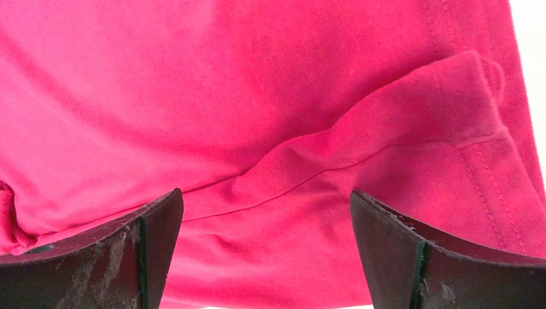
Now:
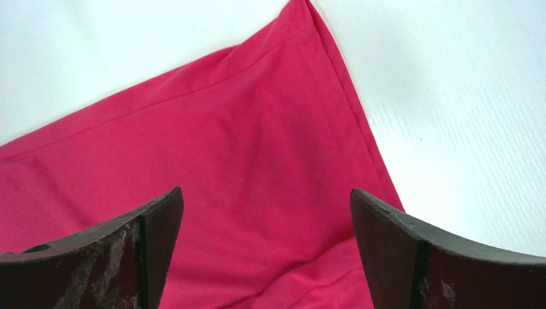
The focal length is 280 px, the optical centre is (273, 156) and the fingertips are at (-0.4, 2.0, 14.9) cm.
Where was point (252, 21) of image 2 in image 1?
out of view
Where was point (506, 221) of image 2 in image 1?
out of view
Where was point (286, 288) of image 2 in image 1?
[281, 168]
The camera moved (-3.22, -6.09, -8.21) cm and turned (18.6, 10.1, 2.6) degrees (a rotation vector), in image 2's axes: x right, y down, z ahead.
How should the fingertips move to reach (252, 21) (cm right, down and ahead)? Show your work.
Match in image 1: out of view, so can't triangulate
Estimated depth ~ 24.0 cm
Right of the camera = (x - centre x) * depth / focal length = (252 - 273) * 24.0 / 280 = -1.8 cm
Down from the camera = (y - centre y) * depth / focal length = (21 - 156) * 24.0 / 280 = -11.6 cm
From the fingertips = (right, down, depth) - fingertips = (-1.8, -11.6, 24.0) - (-0.4, 2.0, 14.9) = (-1.4, -13.6, 9.1) cm
Between the fingers? no
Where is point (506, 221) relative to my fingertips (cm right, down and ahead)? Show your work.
Match in image 1: out of view, so can't triangulate
Estimated depth ~ 21.2 cm
Right of the camera ~ 18.0 cm
Down from the camera ~ 5.0 cm
From the fingertips = (right, down, depth) - fingertips = (18.0, 5.0, 21.2) - (-0.4, 2.0, 14.9) = (18.4, 3.0, 6.3) cm
Between the fingers? no
